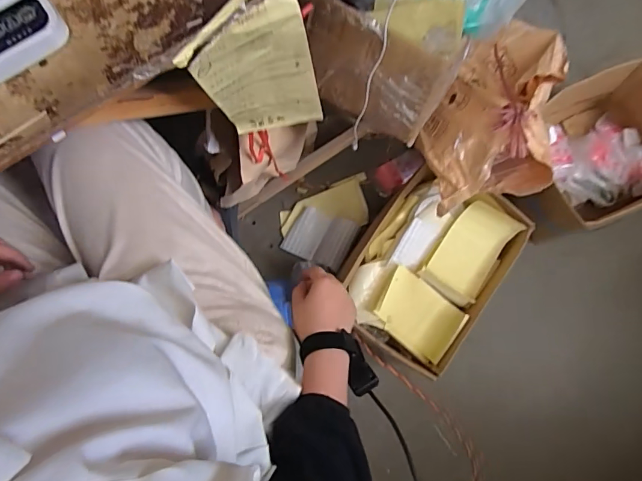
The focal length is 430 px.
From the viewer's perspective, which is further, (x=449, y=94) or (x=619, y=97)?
(x=619, y=97)

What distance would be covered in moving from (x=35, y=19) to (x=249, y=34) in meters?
0.19

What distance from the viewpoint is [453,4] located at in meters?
0.53

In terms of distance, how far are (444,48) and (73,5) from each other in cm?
42.6

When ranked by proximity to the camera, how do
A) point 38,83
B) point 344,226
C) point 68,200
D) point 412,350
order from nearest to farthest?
point 38,83 < point 68,200 < point 412,350 < point 344,226

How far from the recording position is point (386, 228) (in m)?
1.05

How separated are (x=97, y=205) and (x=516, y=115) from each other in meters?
0.69

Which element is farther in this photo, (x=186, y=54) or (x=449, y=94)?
(x=449, y=94)

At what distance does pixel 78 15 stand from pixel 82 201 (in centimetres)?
19.2

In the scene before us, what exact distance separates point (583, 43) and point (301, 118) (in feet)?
4.50

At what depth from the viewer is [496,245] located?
3.244ft

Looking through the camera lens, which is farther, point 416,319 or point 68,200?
point 416,319

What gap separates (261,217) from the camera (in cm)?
119.0

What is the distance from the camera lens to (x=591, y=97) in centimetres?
116.0

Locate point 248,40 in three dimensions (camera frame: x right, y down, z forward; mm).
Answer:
(-75, -206, 440)

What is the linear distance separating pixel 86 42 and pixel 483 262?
0.88 m

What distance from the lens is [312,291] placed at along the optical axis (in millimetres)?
525

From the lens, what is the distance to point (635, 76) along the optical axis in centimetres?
111.5

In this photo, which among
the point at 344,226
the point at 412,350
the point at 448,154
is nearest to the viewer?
the point at 448,154

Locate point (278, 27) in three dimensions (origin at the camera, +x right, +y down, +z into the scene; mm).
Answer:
(-44, -220, 440)

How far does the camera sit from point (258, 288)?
1.756ft

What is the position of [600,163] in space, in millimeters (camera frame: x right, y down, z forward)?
(783, -216, 1196)

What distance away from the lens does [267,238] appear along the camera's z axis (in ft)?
3.90
